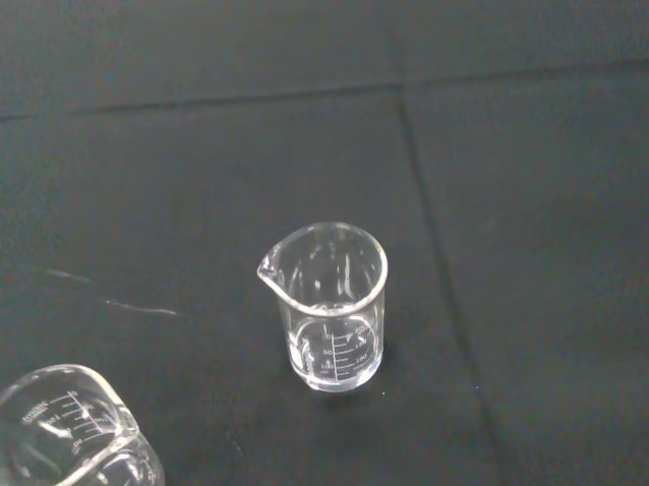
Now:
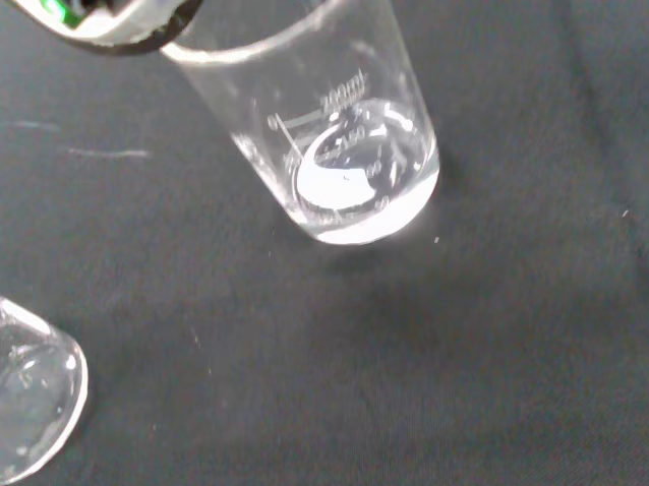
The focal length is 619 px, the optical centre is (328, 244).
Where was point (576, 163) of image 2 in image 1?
[452, 357]
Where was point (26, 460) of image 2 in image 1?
out of view
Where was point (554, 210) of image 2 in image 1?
[443, 383]
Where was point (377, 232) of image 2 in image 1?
[349, 387]
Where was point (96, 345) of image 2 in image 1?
[161, 450]
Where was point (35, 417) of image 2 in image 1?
out of view
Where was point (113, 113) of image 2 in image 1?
[142, 277]
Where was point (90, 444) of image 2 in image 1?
out of view
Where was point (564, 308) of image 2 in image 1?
[450, 437]
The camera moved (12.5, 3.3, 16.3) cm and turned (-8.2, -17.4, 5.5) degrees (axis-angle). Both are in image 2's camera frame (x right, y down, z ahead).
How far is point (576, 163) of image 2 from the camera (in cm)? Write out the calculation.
In image 1: (452, 357)
Lens distortion: small
With the camera's turn undone = (452, 357) rotated by (8.2, 17.4, -5.5) degrees = (671, 251)
Shift in x = 671 - 576 = 95 px
Pixels from centre = 671 - 328 = 343 px
Depth = (focal length × move right - pixels from centre × move ahead) / shift = (619 × 12.5 - 343 × 16.3) / 95 = (7737.5 - 5590.9) / 95 = 2146.6 / 95 = 22.6 cm
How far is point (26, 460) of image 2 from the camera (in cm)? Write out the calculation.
In image 1: out of view, so can't triangulate
Depth ≈ 23.0 cm
